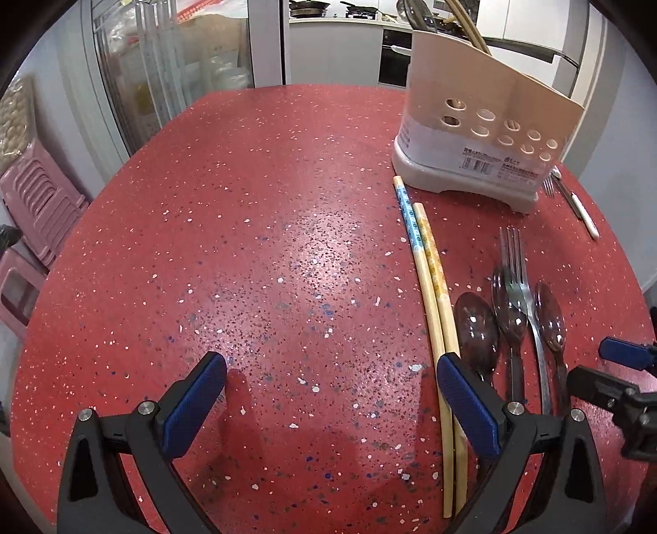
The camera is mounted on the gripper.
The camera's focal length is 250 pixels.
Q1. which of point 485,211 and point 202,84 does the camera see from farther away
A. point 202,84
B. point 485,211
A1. A.

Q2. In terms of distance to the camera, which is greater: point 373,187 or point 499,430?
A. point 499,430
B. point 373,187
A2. B.

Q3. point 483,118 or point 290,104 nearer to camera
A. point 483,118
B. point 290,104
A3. A.

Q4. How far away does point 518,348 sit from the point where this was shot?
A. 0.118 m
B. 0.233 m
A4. A.

